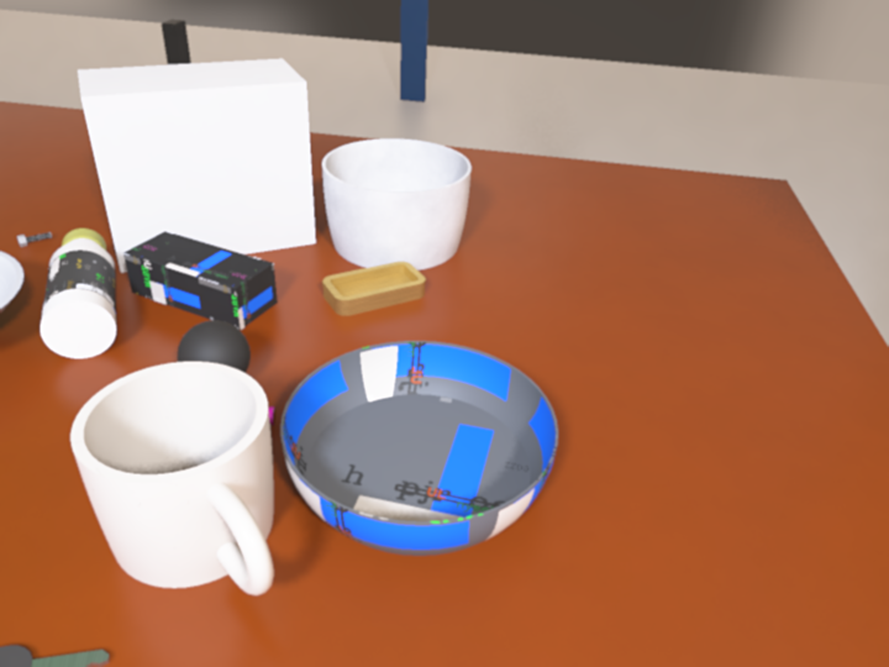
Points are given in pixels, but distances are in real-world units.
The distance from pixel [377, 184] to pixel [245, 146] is 138 mm.
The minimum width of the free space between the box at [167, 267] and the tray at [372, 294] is 34 mm.
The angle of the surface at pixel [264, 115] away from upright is 0°.
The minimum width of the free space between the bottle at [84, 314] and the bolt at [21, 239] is 67 mm.
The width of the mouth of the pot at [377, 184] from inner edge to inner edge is 116 mm.
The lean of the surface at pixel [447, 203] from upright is 1°.
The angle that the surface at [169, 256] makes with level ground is 0°.
